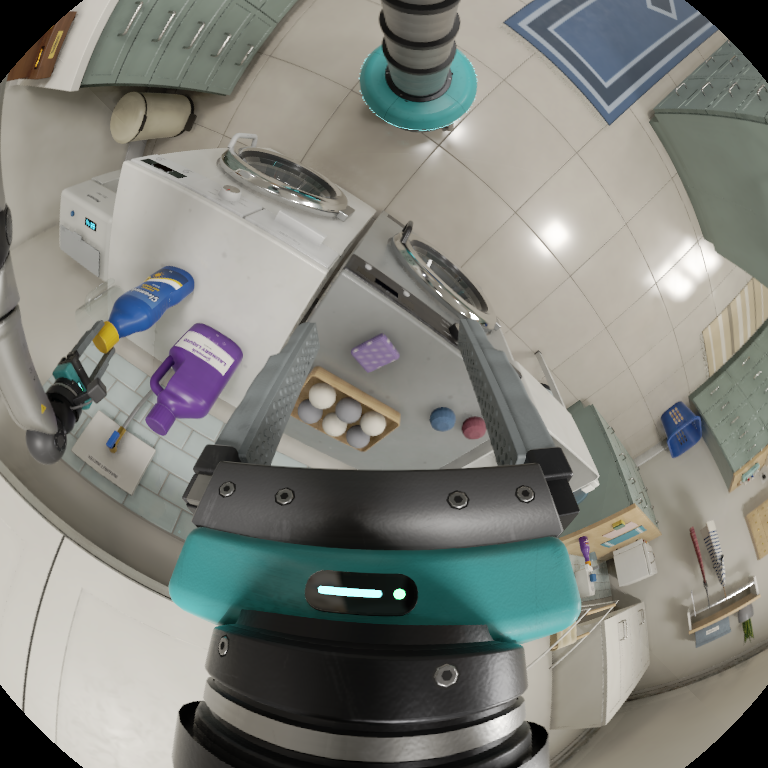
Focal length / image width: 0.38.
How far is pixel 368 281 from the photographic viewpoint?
568 mm

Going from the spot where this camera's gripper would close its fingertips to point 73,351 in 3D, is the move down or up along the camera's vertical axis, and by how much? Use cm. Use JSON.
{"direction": "up", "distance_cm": 2.1}

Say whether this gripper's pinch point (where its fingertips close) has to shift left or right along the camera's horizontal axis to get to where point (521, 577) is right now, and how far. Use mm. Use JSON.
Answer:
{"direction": "right", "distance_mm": 22}

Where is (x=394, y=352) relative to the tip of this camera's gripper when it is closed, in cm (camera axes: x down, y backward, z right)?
(-3.8, -45.8, 2.0)

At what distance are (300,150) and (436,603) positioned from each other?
1472 mm

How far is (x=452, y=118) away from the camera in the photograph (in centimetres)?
61.7

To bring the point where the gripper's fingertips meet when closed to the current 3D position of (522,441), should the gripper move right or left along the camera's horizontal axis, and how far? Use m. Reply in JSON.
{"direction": "right", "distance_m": 0.040}

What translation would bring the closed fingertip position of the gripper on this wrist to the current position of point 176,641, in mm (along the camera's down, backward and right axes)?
(403, -64, -303)

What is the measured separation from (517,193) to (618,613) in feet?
8.053

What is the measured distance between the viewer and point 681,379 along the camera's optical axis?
151.3cm

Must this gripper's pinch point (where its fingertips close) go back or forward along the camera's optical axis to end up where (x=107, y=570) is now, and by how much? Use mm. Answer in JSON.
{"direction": "forward", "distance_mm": 59}

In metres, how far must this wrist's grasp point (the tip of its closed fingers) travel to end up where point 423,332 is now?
0.452

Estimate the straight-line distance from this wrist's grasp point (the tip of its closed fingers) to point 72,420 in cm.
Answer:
44.6

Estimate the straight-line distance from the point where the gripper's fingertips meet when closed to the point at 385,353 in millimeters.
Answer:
461

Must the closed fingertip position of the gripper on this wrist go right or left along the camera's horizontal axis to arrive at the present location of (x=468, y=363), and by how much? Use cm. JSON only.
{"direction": "right", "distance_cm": 4.0}

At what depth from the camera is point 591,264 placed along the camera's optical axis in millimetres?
1165

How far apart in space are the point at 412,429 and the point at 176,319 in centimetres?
72.0

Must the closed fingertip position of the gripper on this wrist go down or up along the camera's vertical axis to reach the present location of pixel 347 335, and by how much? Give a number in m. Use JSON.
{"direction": "up", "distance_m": 0.076}

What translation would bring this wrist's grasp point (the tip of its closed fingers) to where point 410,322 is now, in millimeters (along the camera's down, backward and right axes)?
(-96, -425, 52)

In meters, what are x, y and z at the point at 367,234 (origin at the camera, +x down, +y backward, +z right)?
(-0.431, -0.772, -0.048)
